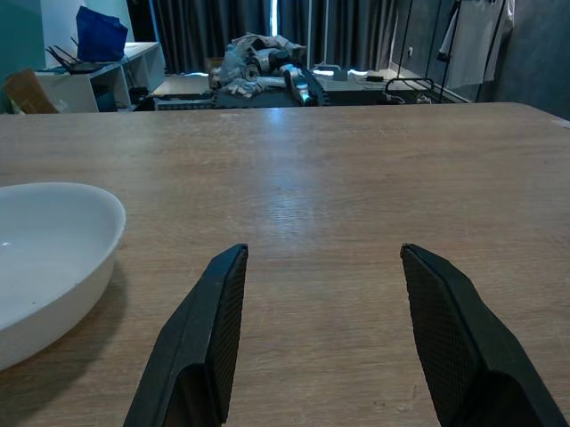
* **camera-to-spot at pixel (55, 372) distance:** 17.4cm
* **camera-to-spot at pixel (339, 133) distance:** 49.6cm
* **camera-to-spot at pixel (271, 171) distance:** 38.7cm
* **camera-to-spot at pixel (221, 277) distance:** 8.0cm
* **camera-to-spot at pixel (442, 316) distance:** 8.0cm
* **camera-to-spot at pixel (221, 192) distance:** 34.2cm
